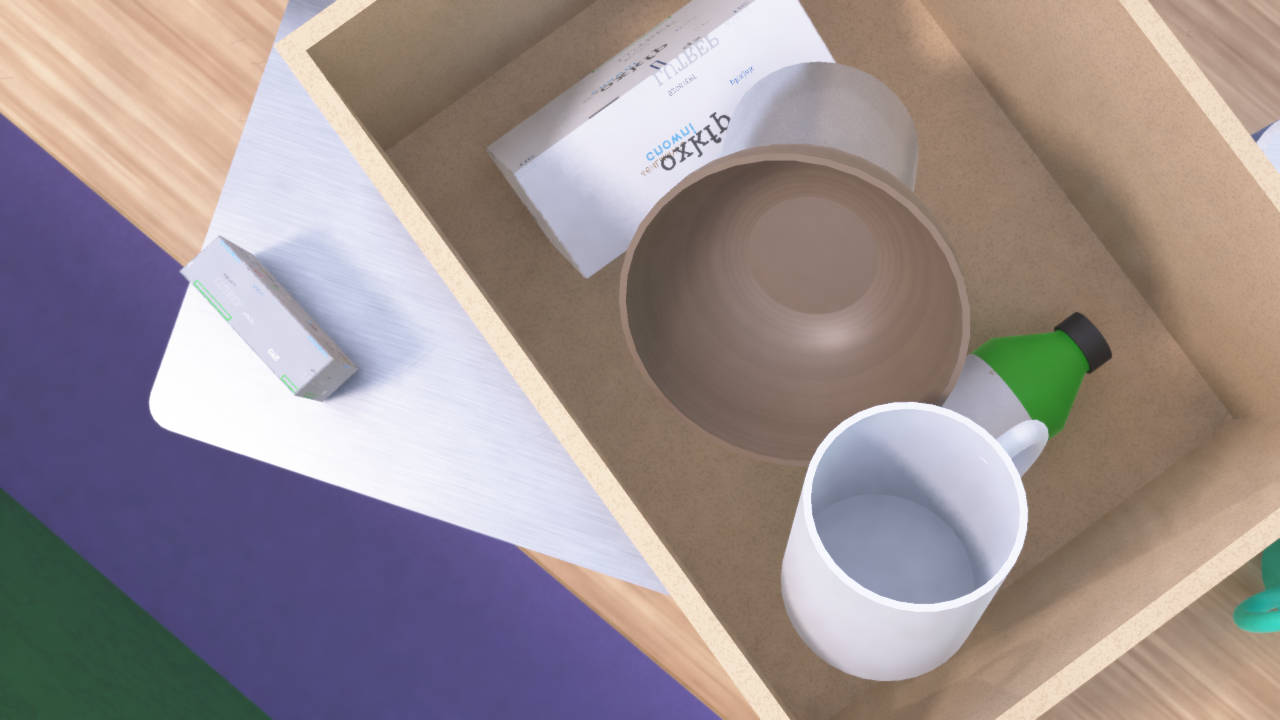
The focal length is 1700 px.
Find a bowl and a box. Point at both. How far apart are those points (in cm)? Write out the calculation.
Bowl: at (792, 298), depth ≈ 76.2 cm
Box: at (646, 121), depth ≈ 80.7 cm
Difference in the image plane ≈ 10.8 cm
Depth difference = 80.7 − 76.2 = 4.5 cm
Distance = √(difference in the image plane² + depth difference²) = √(10.8² + 4.5²) = 11.7 cm
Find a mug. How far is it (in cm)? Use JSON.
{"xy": [905, 536], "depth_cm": 74.8}
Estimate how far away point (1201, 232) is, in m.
0.774
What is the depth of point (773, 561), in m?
0.894
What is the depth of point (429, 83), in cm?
84.8
